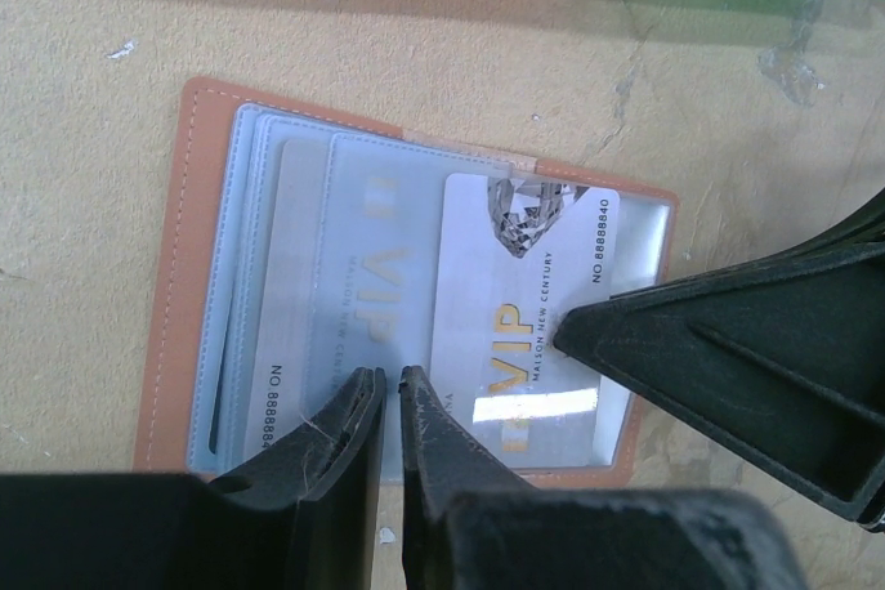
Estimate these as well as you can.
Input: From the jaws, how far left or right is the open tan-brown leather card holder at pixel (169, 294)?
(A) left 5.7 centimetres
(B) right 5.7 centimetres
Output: (A)
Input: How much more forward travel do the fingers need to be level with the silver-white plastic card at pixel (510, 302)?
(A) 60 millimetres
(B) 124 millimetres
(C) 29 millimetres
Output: (C)
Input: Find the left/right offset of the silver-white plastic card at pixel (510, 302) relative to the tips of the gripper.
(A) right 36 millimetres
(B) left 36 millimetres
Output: (A)
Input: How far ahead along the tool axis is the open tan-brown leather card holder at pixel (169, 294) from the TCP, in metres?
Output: 0.013 metres
